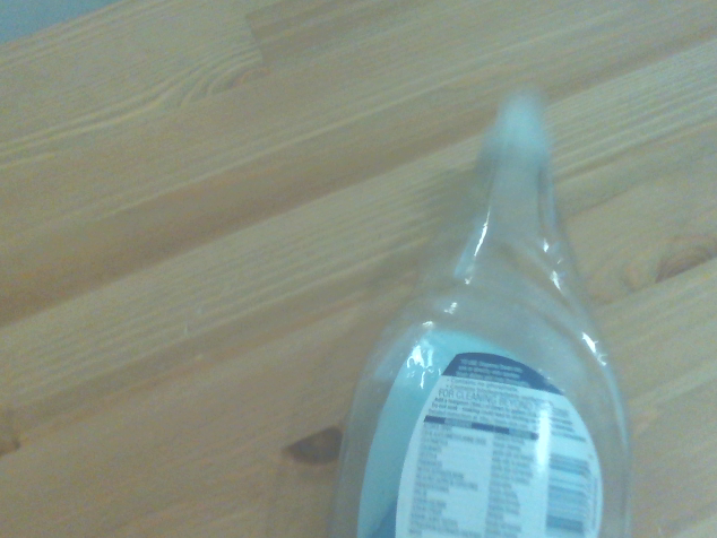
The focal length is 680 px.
The range from the camera to the planks @ x=165, y=280 is 32.9 centimeters.
The distance separating the planks @ x=165, y=280 and the point at x=691, y=491 is roughly 24.7 centimeters.
Comparing how far the point at x=451, y=162 and the point at x=691, y=491 are from the camera, the nearer is the point at x=691, y=491.
The point at x=219, y=456 lies at a distance from the point at x=439, y=272 of about 12.8 centimeters.
The direct distance between the point at x=231, y=488 and the point at x=160, y=109 works out to 20.4 centimeters.
The point at x=219, y=456 sits 29.4 centimeters from the camera.
Straight-line distance, the point at x=451, y=162 to the point at x=161, y=340: 16.6 centimeters.
